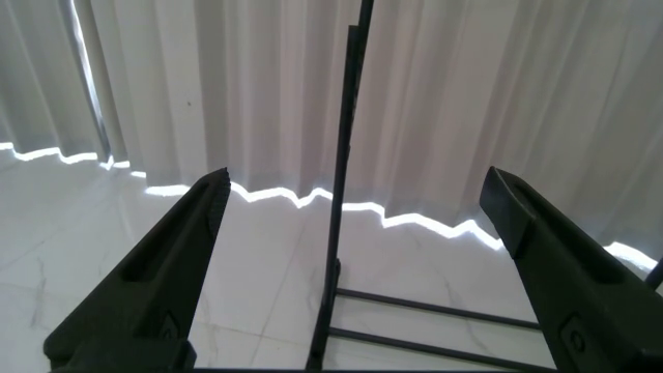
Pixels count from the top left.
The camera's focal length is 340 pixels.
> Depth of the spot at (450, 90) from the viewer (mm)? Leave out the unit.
1054
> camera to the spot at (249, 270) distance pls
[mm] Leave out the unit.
1069
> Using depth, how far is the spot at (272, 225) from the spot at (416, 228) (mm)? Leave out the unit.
540
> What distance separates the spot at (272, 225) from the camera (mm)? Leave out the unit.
1251
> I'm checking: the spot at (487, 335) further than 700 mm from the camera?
Yes
